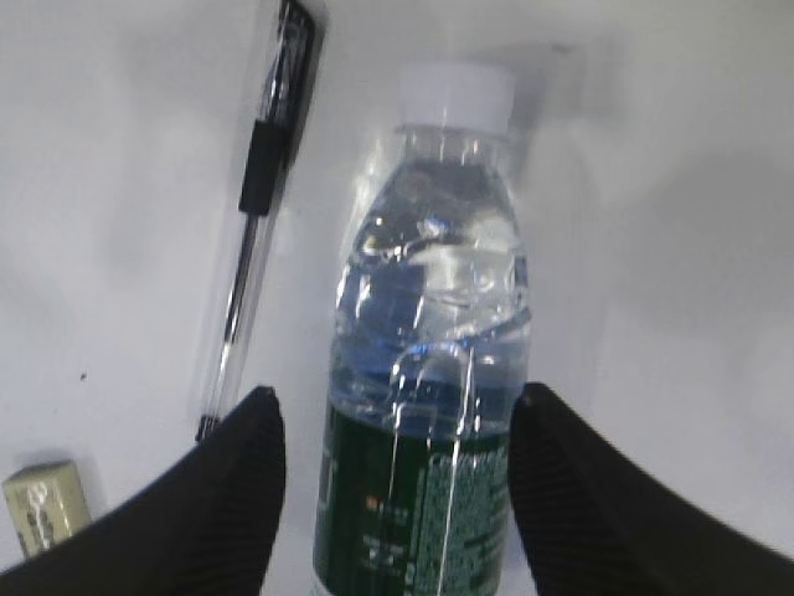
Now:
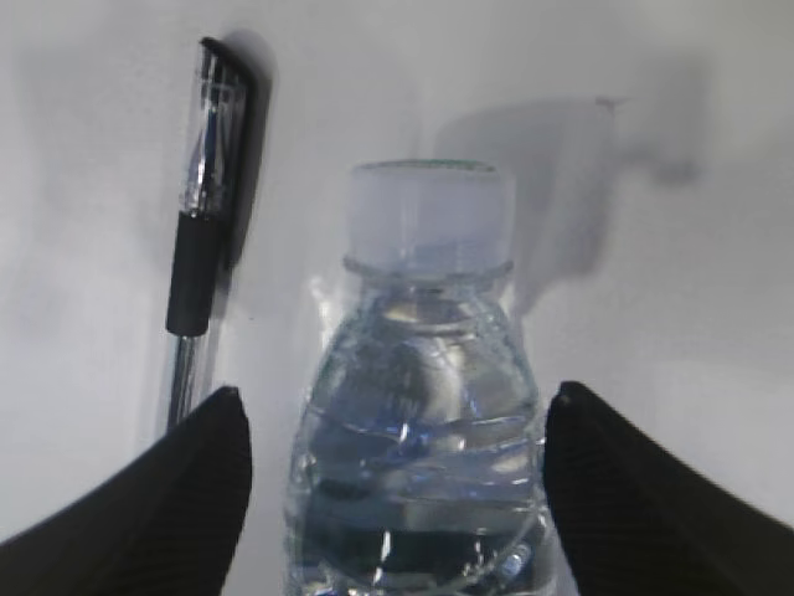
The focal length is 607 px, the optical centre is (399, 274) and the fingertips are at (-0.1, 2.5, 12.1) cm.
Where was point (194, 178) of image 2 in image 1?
[268, 92]
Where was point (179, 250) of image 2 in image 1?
[252, 149]
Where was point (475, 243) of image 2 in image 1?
[487, 112]
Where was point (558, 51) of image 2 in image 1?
out of view
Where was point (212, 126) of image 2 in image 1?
[283, 55]
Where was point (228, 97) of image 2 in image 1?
[295, 35]
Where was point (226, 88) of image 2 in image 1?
[294, 28]
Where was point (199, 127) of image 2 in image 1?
[274, 55]
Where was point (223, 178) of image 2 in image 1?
[288, 96]
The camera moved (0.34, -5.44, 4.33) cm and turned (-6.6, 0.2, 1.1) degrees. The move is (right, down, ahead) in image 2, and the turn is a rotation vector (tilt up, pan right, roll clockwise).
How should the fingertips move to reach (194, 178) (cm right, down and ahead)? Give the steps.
In image 1: (268, 92)
Lens distortion: small
Without the rotation = (268, 92) rotated by (6.6, -0.2, -1.1) degrees = (256, 15)
Shift in y = 15 - 178 = -163 px
Pixels from centre = 15 - 274 = -259 px
Depth = (focal length * move down - pixels from centre * move ahead) / shift = (607 * (-5.44) - (-259) * 4.33) / (-163) = (-3302.08 - (-1121.47)) / (-163) = -2180.61 / (-163) = 13.4 cm
Right of the camera = (x - centre x) * depth / focal length = (194 - 399) * 13.4 / 607 = -4.5 cm
Down from the camera = (y - centre y) * depth / focal length = (178 - 274) * 13.4 / 607 = -2.1 cm
From the fingertips = (right, down, depth) - fingertips = (-4.5, -2.1, 13.4) - (-0.1, 2.5, 12.1) = (-4.4, -4.6, 1.3) cm
Between the fingers? no
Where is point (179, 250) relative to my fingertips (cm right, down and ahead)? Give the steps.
In image 1: (252, 149)
Lens distortion: small
Without the rotation = (252, 149) rotated by (6.6, -0.2, -1.1) degrees = (242, 77)
Shift in y = 77 - 250 = -173 px
Pixels from centre = 77 - 274 = -197 px
Depth = (focal length * move down - pixels from centre * move ahead) / shift = (607 * (-5.44) - (-197) * 4.33) / (-173) = (-3302.08 - (-853.01)) / (-173) = -2449.07 / (-173) = 14.2 cm
Right of the camera = (x - centre x) * depth / focal length = (179 - 399) * 14.2 / 607 = -5.1 cm
Down from the camera = (y - centre y) * depth / focal length = (250 - 274) * 14.2 / 607 = -0.6 cm
From the fingertips = (right, down, depth) - fingertips = (-5.1, -0.6, 14.2) - (-0.1, 2.5, 12.1) = (-5.0, -3.1, 2.1) cm
Between the fingers? no
